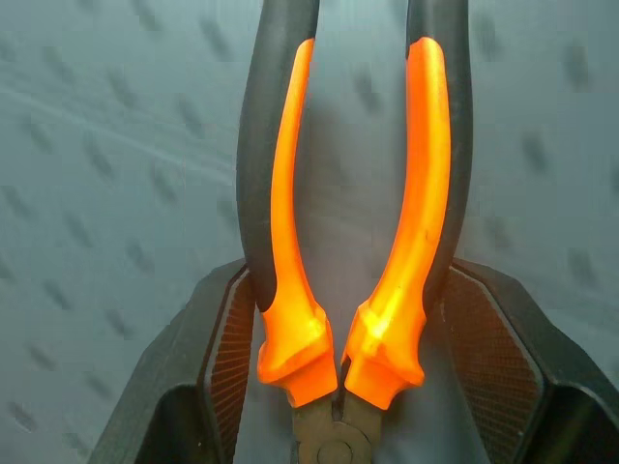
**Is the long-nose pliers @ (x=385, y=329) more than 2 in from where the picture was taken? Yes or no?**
yes

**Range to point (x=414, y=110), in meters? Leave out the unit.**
0.081

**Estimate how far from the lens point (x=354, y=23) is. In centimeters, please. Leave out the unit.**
10.6

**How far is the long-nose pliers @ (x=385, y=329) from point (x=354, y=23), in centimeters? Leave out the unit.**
8.3

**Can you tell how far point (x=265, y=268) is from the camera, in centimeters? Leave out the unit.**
8.3

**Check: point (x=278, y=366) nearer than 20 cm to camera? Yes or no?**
yes

